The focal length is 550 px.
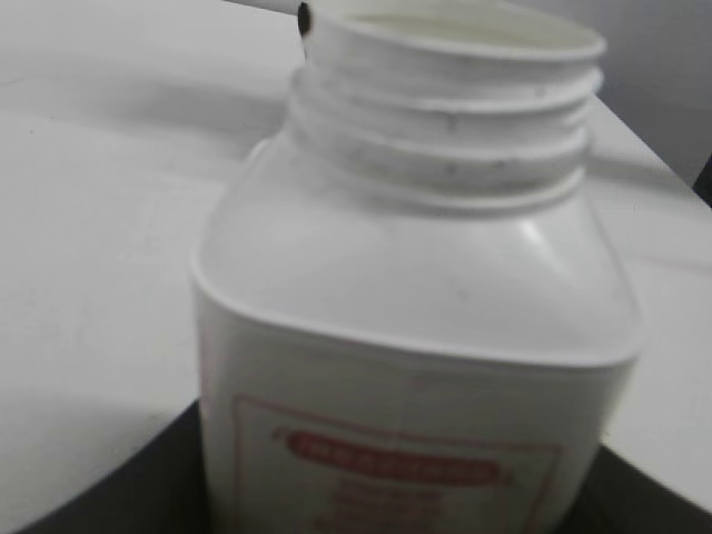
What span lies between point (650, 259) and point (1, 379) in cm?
29.2

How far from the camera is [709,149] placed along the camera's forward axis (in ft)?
2.159

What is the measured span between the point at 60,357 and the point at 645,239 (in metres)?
0.297

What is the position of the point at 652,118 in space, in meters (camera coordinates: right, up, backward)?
(0.348, 0.153, -0.649)

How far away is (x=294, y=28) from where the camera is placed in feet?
1.890

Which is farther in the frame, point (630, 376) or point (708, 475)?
point (630, 376)

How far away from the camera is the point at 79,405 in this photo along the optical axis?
14.5 cm

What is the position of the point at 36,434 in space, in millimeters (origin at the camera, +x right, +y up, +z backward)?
(-78, -45, -135)

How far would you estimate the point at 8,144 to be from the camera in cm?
26.0

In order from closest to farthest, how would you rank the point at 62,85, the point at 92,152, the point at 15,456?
the point at 15,456
the point at 92,152
the point at 62,85

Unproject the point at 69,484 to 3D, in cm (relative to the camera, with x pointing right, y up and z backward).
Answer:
(-6.5, -5.4, -12.6)

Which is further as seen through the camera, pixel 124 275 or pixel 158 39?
pixel 158 39

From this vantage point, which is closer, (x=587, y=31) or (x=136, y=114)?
(x=136, y=114)

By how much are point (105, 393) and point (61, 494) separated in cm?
3.1

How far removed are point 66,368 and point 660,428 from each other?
0.617 feet

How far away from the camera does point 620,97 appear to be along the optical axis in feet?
2.109

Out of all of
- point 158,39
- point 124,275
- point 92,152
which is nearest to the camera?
point 124,275

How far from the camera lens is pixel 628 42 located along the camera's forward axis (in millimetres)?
614

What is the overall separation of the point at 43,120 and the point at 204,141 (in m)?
0.081

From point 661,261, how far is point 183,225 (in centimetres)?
24.4

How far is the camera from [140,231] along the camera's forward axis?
220 millimetres

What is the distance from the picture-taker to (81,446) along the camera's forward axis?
0.135 m

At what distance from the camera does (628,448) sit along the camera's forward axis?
175 millimetres
